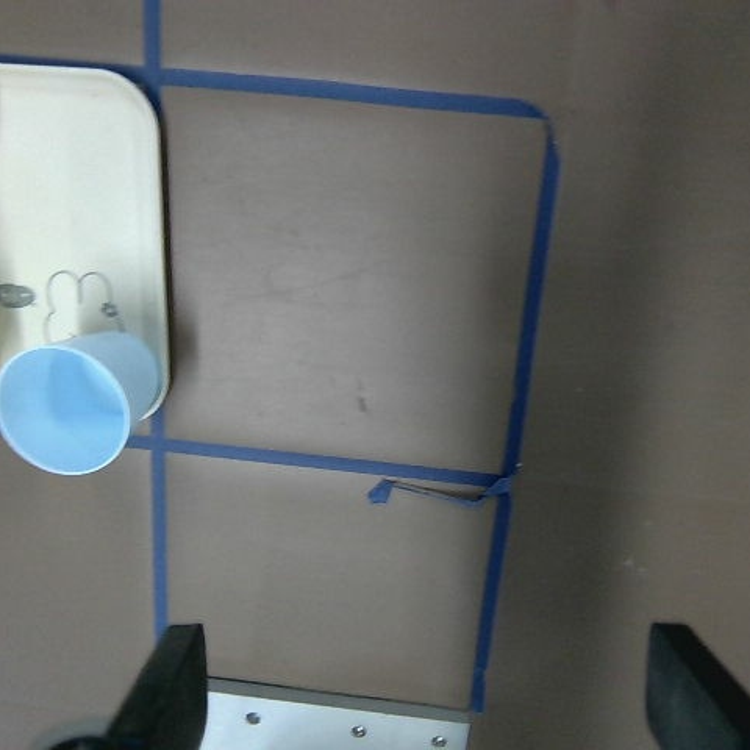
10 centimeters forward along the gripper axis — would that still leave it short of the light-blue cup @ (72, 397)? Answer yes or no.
yes
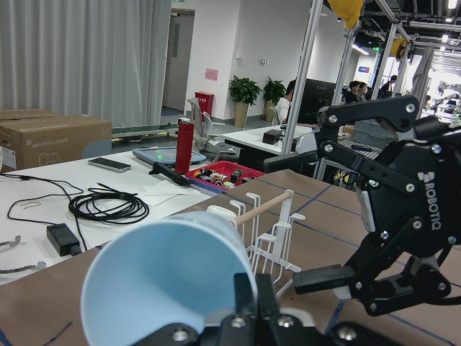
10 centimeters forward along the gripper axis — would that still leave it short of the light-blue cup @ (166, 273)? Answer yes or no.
no
